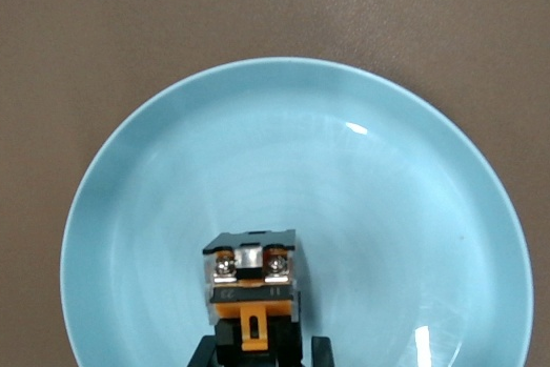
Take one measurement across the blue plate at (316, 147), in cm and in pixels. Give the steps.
Physical span ~ 17.5 cm
Edge pixels: (69, 218), (528, 257)
Span in the image = sqrt((528 - 69)**2 + (257 - 218)**2) = 461 px
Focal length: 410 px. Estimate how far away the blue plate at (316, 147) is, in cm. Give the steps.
Depth = focal length * physical span / span in the image = 410 * 17.5 / 461 = 15.6 cm
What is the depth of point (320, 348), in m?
0.147
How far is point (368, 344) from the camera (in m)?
0.172
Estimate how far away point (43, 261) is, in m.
0.194
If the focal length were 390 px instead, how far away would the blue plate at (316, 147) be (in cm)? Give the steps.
Depth = focal length * physical span / span in the image = 390 * 17.5 / 461 = 14.8 cm
